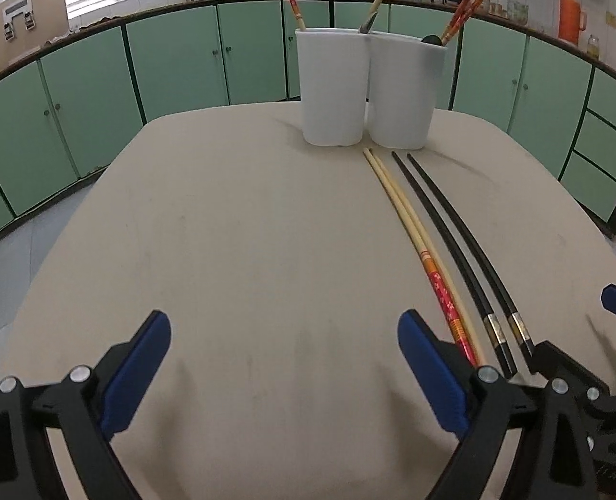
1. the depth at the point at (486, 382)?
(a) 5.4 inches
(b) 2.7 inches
b
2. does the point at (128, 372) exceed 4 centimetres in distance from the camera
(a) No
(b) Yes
b
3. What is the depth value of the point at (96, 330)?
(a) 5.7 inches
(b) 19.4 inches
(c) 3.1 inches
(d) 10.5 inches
a
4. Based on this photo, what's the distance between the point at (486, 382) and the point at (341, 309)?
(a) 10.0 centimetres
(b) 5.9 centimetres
a
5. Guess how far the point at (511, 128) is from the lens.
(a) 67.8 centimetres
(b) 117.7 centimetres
b
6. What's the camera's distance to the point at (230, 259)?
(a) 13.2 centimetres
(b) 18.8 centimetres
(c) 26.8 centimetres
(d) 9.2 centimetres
b
